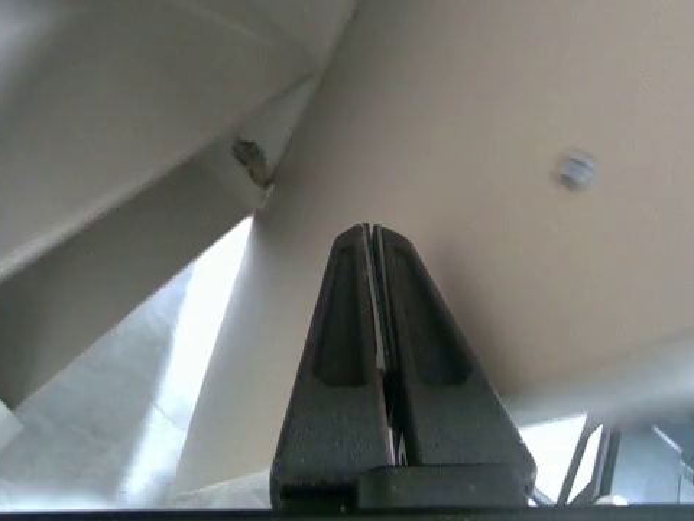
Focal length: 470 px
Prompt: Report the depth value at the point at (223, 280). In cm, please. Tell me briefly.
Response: The distance between the lens and the point at (223, 280) is 76.4 centimeters.

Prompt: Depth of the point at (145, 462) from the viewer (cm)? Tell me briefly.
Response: The point at (145, 462) lies at roughly 61.2 centimeters from the camera.

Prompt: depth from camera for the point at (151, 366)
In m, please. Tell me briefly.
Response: The range from the camera to the point at (151, 366) is 0.656 meters.

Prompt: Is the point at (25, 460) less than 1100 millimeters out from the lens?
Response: yes

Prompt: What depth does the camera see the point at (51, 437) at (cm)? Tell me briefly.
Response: In this image, the depth of the point at (51, 437) is roughly 56.7 centimeters.

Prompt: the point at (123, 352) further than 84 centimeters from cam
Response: no

